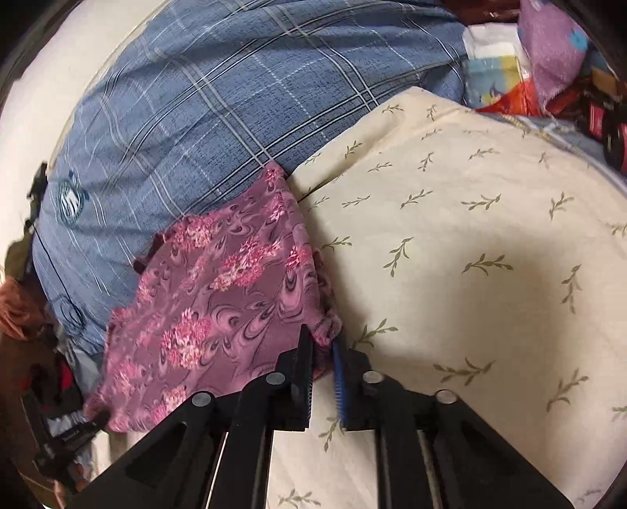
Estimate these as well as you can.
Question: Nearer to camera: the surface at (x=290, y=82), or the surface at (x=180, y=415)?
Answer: The surface at (x=180, y=415).

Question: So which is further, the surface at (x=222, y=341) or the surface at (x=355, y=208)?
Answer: The surface at (x=355, y=208).

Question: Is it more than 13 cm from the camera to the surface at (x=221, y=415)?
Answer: No.

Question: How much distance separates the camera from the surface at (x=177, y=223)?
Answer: 29.5 cm.

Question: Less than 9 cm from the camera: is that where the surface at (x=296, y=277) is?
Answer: No.

